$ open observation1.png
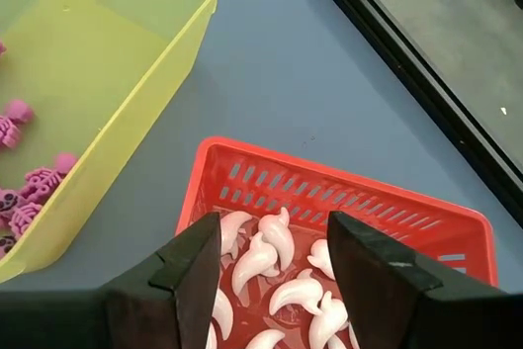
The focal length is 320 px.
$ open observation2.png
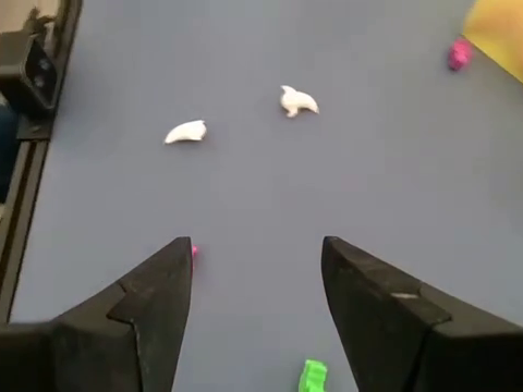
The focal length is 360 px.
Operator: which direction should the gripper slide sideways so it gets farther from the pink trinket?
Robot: left
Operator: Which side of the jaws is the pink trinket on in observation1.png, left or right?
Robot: left
